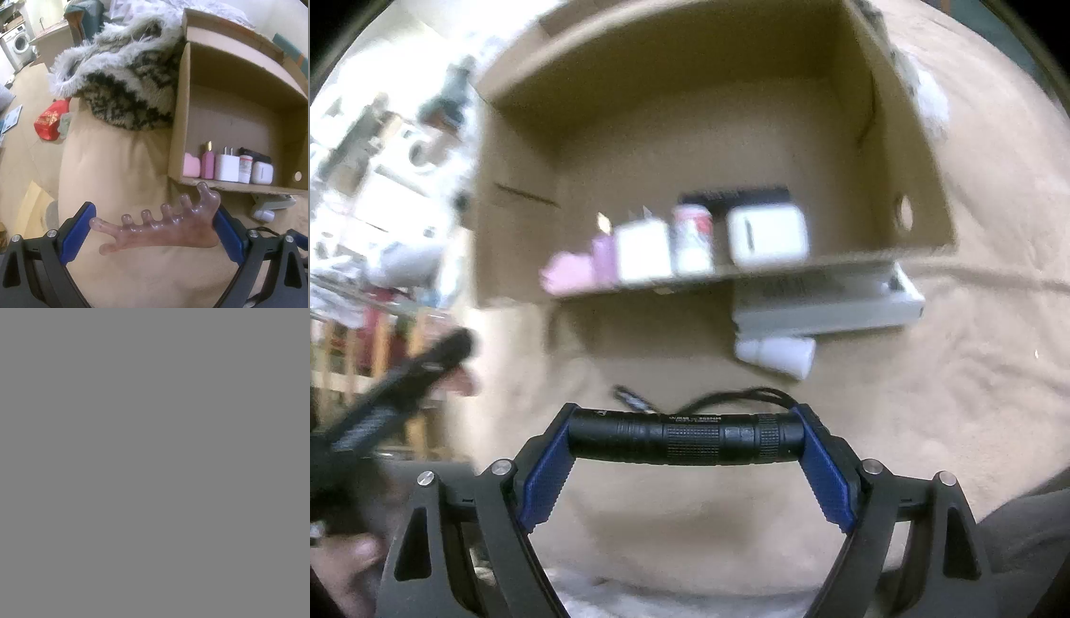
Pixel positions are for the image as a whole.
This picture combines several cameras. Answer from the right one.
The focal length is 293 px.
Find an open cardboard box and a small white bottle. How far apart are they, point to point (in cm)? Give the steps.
Open cardboard box: pixel (514, 257), depth ≈ 21.8 cm
Small white bottle: pixel (773, 354), depth ≈ 17.8 cm
Gap across the image ≈ 21.9 cm
Depth gap = 21.8 - 17.8 = 4.0 cm
Straight-line distance = sqrt(gap across the image^2 + depth gap^2) = sqrt(21.9^2 + 4.0^2) = 22.3 cm
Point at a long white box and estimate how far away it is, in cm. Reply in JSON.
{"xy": [828, 304], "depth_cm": 16.2}
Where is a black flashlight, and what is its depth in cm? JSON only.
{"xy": [685, 438], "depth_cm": 9.7}
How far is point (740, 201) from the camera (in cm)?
20.0
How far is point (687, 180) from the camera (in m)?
0.221
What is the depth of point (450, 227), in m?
0.297
